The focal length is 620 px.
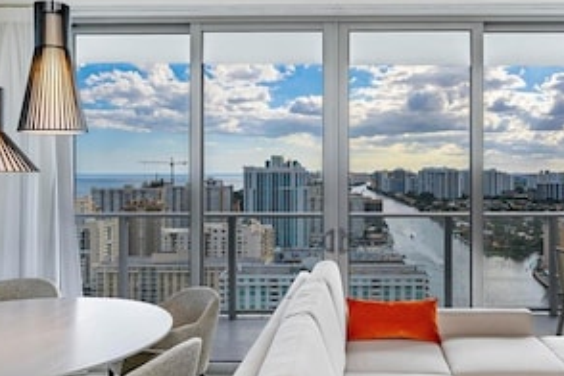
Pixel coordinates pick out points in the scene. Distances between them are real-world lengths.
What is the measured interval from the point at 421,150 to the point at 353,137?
514mm

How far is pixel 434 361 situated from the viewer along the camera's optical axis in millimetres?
3206

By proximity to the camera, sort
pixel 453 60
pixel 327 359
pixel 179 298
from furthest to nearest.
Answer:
pixel 453 60
pixel 179 298
pixel 327 359

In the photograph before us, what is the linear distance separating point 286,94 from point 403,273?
1609mm

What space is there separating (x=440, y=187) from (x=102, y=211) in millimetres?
2597

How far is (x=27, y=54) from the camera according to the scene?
15.0 ft

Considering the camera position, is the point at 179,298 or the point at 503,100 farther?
the point at 503,100

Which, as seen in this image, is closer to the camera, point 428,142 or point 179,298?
point 179,298

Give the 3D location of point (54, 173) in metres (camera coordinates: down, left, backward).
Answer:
(-0.10, 1.59, -4.58)

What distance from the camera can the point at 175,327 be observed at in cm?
360

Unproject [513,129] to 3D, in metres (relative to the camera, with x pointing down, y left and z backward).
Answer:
(-0.45, -1.77, -4.59)

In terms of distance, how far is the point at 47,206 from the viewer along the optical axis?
4.58 m

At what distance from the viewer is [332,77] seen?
14.9 ft

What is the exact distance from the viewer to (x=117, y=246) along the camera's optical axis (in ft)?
16.4

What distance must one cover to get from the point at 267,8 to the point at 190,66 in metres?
0.72

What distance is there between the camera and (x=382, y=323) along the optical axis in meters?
3.67

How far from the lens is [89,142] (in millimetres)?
4941

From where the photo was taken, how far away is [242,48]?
184 inches

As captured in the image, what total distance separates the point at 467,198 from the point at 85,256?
2.97 metres

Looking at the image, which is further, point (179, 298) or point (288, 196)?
point (288, 196)

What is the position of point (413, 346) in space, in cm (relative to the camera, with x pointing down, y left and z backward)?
(90, -76, -348)

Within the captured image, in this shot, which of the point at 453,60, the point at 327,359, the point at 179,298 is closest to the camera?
the point at 327,359

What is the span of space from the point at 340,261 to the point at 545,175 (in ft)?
5.66
